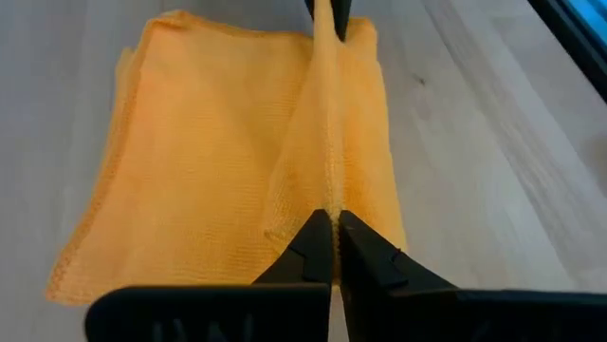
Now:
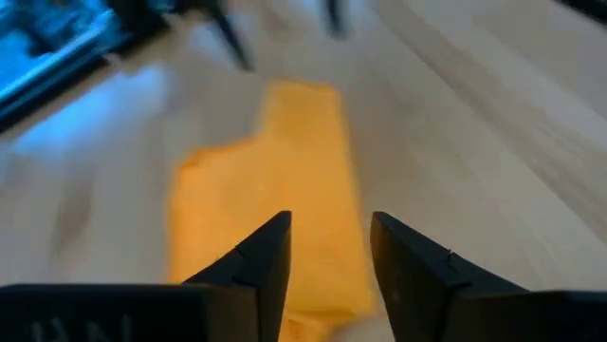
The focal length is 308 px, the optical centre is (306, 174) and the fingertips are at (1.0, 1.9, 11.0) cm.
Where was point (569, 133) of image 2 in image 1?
[544, 145]
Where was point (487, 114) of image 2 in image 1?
[483, 102]
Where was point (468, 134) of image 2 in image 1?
[462, 113]
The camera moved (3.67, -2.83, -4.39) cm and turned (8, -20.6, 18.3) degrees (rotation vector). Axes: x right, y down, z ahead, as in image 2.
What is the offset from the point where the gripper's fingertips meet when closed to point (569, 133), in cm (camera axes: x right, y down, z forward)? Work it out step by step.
Same point in image 1: (544, 145)
Lens distortion: small
Without the rotation = (544, 145) rotated by (-8, 20.6, -18.3) degrees = (760, 56)
Disparity in x = 760 − 569 = 191 px
Pixels from centre = 760 − 306 = 454 px
Depth = (focal length × move right − pixels from centre × move ahead) ÷ disparity = (308 × 3.67 − 454 × (-4.39)) ÷ 191 = (1130.36 − (-1993.06)) ÷ 191 = 3123.42 ÷ 191 = 16.4 cm
Right of the camera ≈ 14.2 cm
Down from the camera ≈ -2.2 cm
Offset = (right, down, depth) − fingertips = (14.2, -2.2, 16.4) − (1.0, 1.9, 11.0) = (13.2, -4.1, 5.4) cm
Would closing now pinch that exact spot? no
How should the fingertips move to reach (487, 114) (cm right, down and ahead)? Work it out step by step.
Same point in image 1: (483, 102)
Lens distortion: small
Without the rotation = (483, 102) rotated by (-8, 20.6, -18.3) degrees = (623, 44)
Disparity in x = 623 − 487 = 136 px
Pixels from centre = 623 − 306 = 317 px
Depth = (focal length × move right − pixels from centre × move ahead) ÷ disparity = (308 × 3.67 − 317 × (-4.39)) ÷ 136 = (1130.36 − (-1391.63)) ÷ 136 = 2521.99 ÷ 136 = 18.5 cm
Right of the camera = (x − centre x) × depth ÷ focal length = (487 − 306) × 18.5 ÷ 308 = 10.9 cm
Down from the camera = (y − centre y) × depth ÷ focal length = (114 − 174) × 18.5 ÷ 308 = -3.6 cm
Offset = (right, down, depth) − fingertips = (10.9, -3.6, 18.5) − (1.0, 1.9, 11.0) = (9.9, -5.5, 7.5) cm
Would closing now pinch that exact spot? no
